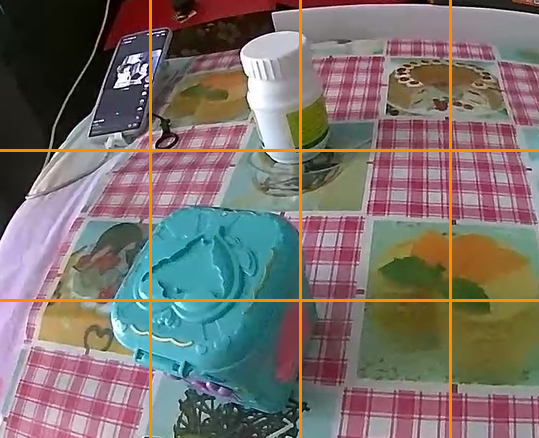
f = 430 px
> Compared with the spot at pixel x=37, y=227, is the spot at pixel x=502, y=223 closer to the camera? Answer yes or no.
yes
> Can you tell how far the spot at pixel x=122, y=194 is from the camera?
38.5 cm
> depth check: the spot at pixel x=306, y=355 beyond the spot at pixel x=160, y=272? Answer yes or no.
yes
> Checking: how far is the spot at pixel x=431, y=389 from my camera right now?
20.4 cm
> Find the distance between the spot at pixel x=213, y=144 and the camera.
41.1 cm
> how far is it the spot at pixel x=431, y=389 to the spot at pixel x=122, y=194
30.8 cm
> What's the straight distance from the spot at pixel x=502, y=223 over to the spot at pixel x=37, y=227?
41.2 cm
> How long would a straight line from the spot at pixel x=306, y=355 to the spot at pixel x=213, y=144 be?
24.0 cm
